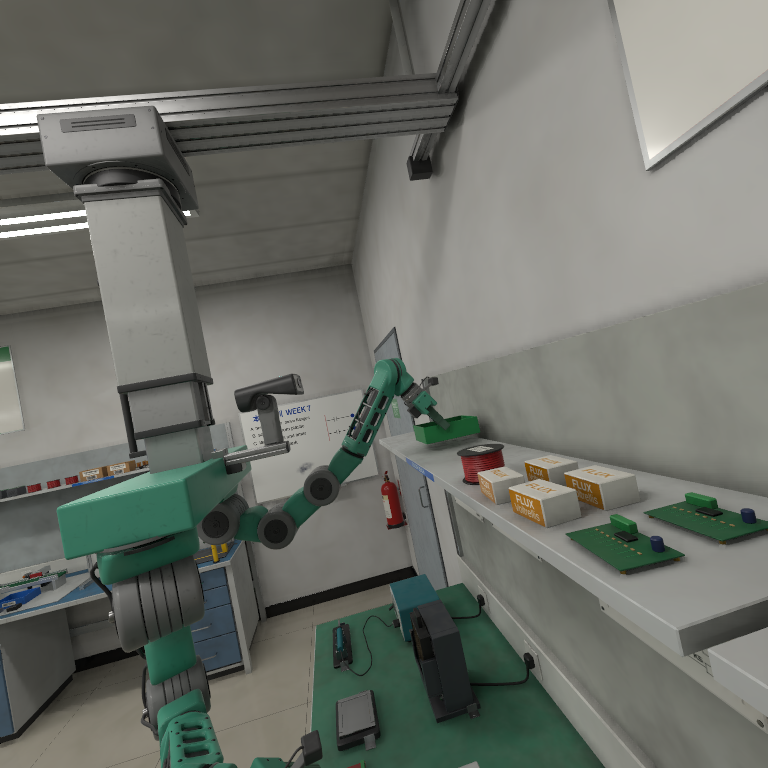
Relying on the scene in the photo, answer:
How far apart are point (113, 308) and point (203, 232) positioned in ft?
6.656

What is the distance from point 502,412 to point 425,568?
7.254 feet

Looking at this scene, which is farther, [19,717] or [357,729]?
[19,717]

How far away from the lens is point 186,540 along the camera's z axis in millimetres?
626

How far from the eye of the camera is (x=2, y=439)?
10.299 feet

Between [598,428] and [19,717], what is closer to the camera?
[598,428]

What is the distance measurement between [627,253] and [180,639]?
1025 millimetres

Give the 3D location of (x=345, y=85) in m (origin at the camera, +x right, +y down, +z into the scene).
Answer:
(-0.092, -0.714, 0.916)

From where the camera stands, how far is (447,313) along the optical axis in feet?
4.562

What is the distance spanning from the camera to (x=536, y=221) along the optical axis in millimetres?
785

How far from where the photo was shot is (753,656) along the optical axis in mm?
225

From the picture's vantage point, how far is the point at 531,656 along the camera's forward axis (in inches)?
43.80

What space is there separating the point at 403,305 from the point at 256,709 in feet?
8.391

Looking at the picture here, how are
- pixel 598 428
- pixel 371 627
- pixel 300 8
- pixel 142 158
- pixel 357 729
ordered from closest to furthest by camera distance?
pixel 598 428, pixel 142 158, pixel 357 729, pixel 300 8, pixel 371 627

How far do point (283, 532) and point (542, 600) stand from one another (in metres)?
0.730

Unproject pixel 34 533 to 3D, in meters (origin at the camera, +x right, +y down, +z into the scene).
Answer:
(-2.841, 1.215, 3.115)

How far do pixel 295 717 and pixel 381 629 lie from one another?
49.48 inches

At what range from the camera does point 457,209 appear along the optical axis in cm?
113.9

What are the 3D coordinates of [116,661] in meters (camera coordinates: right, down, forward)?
(-2.206, 2.288, 3.160)

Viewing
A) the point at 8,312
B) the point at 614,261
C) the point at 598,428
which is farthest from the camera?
the point at 8,312

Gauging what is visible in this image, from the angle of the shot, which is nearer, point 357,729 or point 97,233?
point 97,233

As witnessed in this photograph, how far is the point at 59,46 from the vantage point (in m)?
1.214

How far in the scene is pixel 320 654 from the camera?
1449 millimetres
